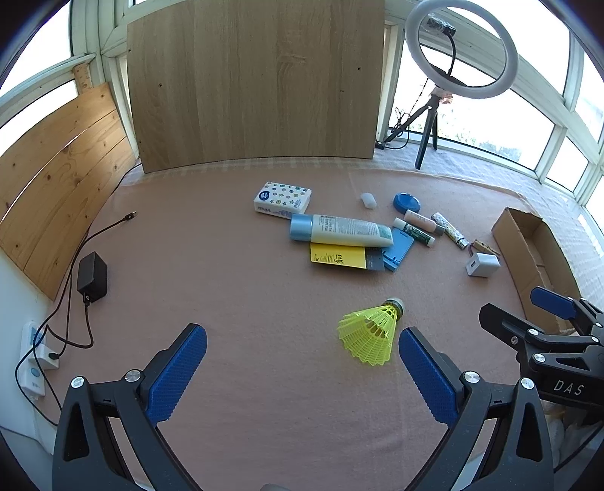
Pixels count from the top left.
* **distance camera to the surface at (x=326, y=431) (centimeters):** 17.9
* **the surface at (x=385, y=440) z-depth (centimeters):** 16.9
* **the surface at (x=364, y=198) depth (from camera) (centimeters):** 37.2
